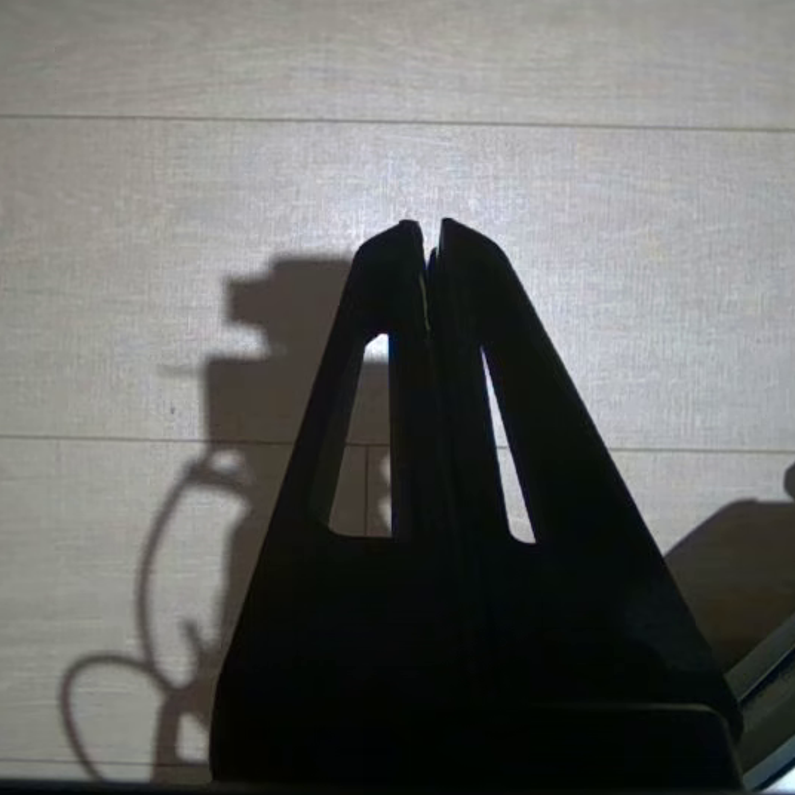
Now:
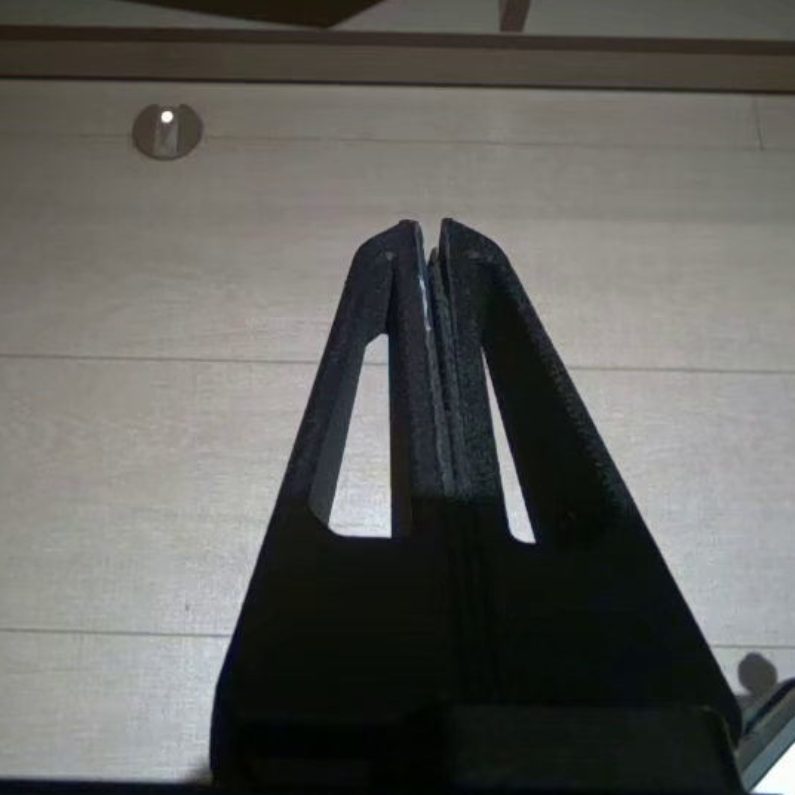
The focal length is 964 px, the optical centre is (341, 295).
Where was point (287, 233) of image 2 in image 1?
out of view
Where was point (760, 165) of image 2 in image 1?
out of view
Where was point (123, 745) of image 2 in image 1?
[113, 554]
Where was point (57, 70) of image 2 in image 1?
out of view
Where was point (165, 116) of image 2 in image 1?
out of view
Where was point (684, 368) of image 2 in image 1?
[767, 127]
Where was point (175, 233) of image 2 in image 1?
out of view
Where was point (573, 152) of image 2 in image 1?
out of view
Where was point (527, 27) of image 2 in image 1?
out of view
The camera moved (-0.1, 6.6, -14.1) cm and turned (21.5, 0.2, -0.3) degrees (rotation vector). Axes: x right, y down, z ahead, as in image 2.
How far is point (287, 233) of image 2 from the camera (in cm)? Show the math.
Match in image 1: out of view, so can't triangulate
Estimated depth ≈ 77.3 cm
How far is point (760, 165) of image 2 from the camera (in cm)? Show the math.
Match in image 1: out of view, so can't triangulate
Estimated depth ≈ 79.5 cm
